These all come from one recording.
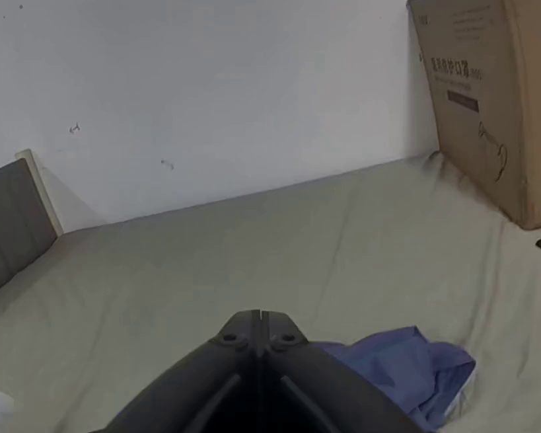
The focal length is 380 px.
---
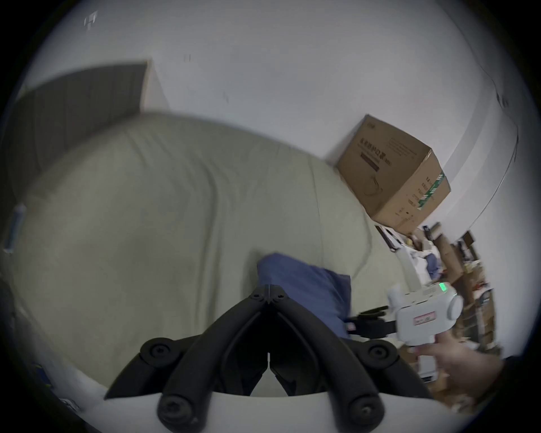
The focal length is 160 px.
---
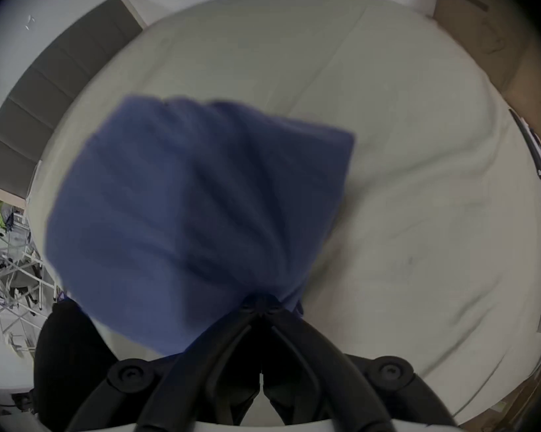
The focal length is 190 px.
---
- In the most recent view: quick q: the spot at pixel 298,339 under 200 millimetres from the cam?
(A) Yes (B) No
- (A)
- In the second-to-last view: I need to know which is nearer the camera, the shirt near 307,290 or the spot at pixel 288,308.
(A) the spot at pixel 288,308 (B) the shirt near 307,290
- (A)
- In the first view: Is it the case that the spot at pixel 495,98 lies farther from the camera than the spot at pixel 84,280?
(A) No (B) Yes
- (A)
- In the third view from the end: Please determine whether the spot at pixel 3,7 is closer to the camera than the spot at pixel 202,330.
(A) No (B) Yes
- (A)
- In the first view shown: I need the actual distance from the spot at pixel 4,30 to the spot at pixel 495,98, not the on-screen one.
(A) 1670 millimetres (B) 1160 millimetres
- (A)
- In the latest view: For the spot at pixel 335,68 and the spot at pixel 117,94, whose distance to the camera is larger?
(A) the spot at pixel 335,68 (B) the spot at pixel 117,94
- (B)
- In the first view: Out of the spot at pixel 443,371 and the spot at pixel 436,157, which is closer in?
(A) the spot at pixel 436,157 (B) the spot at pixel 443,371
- (B)
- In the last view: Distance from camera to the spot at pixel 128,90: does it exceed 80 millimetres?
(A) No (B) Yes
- (B)
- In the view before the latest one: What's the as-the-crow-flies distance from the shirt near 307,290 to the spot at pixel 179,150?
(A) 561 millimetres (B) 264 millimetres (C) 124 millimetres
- (A)
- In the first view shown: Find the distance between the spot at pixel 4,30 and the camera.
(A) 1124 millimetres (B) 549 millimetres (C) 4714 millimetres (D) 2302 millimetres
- (A)
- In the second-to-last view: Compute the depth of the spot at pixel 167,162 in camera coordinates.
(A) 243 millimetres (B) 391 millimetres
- (B)
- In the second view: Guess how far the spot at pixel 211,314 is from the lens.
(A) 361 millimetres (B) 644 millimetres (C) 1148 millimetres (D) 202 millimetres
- (D)
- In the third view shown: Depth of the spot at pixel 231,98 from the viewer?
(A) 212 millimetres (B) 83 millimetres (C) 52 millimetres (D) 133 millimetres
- (D)
